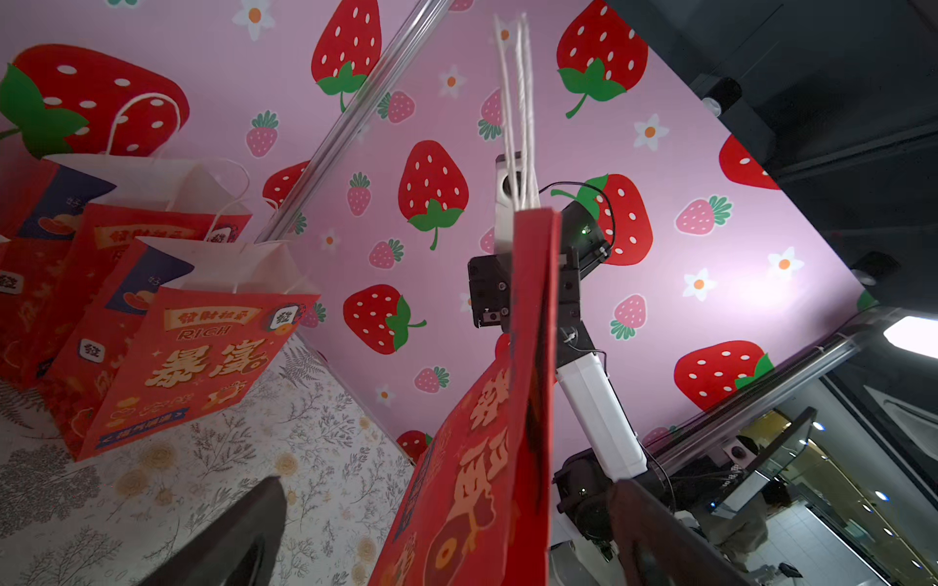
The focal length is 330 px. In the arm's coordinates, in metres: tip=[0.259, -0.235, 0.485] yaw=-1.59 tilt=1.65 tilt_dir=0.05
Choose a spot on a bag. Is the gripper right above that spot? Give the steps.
Bag: pixel (197, 310)
Where the gripper would land: below the picture
Offset right in the picture ≈ -0.183 m
Offset up in the picture ≈ 0.266 m
Picture right, in the arm's axes = (cos(yaw), sin(yaw)) = (cos(-1.59), sin(-1.59)) = (-0.019, -1.000)
Picture up, in the arm's axes = (-sin(yaw), cos(yaw)) = (1.000, -0.019)
Move = offset right × picture right + offset up × picture up = -0.183 × (-0.019, -1.000) + 0.266 × (1.000, -0.019) = (0.269, 0.178) m
Target = tip + move = (0.259, -0.235) + (0.269, 0.178) = (0.528, -0.057) m
Distance to move = √(0.269² + 0.178²) = 0.323 m
Lined up (within 0.02 m)? 0.323 ≥ 0.02, so no
